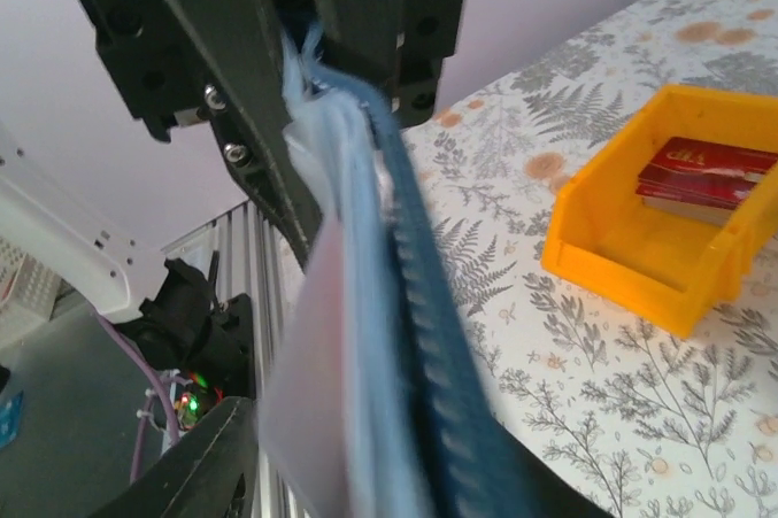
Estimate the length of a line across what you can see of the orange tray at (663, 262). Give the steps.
Actual span: about 18.4 cm
Opposite edges: (603, 296), (775, 98)
Span in pixels = sqrt((775 - 603)^2 + (296 - 98)^2) = 262 px
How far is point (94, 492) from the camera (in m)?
0.52
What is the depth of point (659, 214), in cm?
41.9
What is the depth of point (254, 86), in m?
0.10
